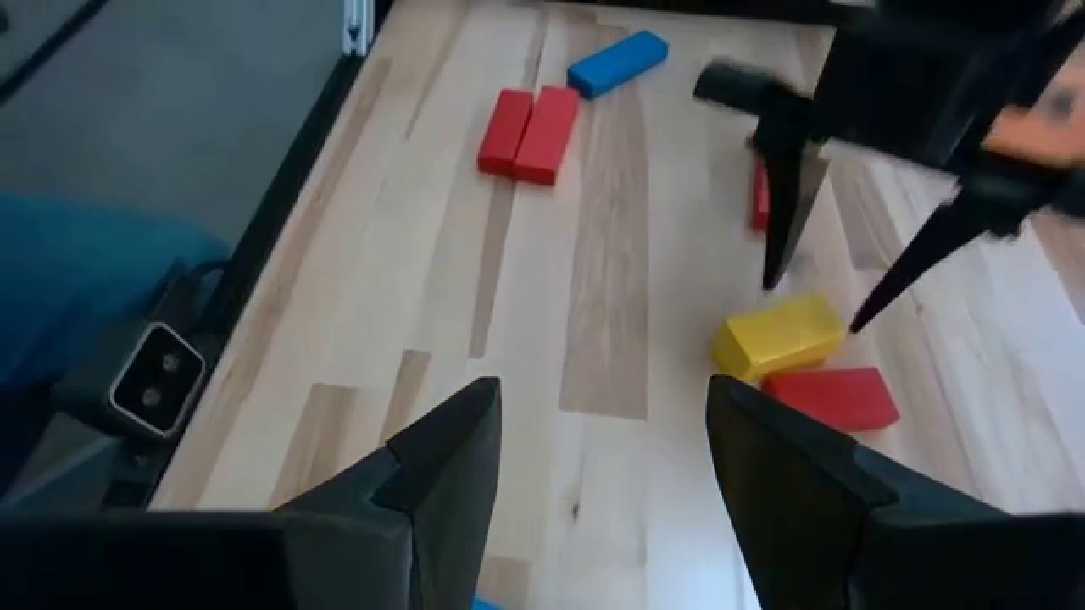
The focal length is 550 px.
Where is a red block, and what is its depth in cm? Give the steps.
Location: (548, 134)
Endpoints: (527, 128), (567, 141)
Size in the image = sqrt((567 - 527)**2 + (141 - 128)**2) = 42 px
Actual size ~ 3.0 cm
Depth = focal length * actual size / size in the image = 550 * 3.0 / 42 = 39.3 cm
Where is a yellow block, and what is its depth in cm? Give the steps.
Location: (777, 339)
Endpoints: (715, 360), (839, 319)
Size in the image = sqrt((839 - 715)**2 + (360 - 319)**2) = 131 px
Actual size ~ 6.7 cm
Depth = focal length * actual size / size in the image = 550 * 6.7 / 131 = 28.1 cm
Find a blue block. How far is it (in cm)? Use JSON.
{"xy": [623, 60], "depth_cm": 43.6}
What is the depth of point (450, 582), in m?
0.076
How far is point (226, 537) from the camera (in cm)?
3.5
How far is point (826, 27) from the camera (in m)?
0.501
